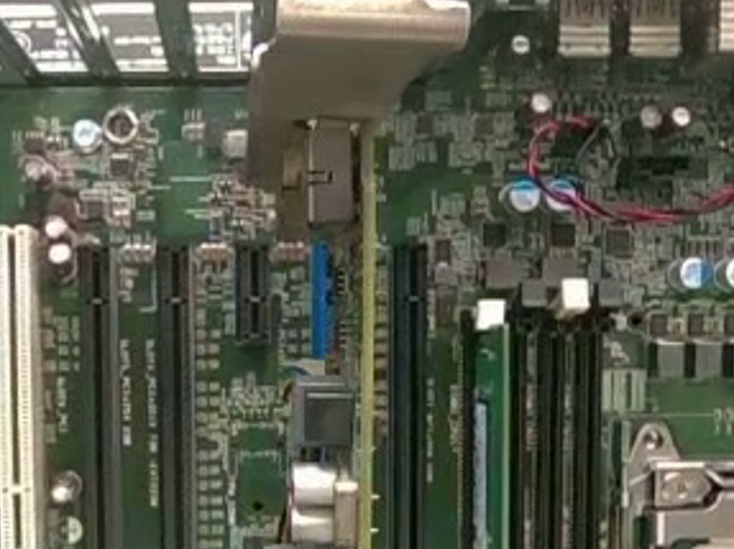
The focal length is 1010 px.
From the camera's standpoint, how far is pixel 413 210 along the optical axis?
0.901 feet

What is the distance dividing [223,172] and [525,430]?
10.6cm

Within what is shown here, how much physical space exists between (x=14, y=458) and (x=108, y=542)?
0.03 m

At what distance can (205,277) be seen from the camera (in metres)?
0.27

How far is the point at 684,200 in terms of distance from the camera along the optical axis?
284 mm

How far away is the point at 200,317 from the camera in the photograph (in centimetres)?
26.5

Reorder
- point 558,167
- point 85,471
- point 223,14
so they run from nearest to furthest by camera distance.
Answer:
point 223,14 → point 85,471 → point 558,167

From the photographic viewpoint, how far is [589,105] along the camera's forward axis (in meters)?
0.28

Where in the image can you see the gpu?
(336,540)

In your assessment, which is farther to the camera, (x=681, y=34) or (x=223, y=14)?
(x=681, y=34)

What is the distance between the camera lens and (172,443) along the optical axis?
26.1 centimetres

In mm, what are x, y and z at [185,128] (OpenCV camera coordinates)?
(-48, -38, 268)

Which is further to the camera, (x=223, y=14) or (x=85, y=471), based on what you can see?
(x=85, y=471)

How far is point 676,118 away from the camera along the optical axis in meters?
0.27

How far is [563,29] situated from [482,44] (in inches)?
0.86

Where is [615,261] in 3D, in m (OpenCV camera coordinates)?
(0.066, -0.003, 0.280)

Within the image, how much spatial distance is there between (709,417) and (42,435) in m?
0.18

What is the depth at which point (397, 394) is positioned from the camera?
269 millimetres
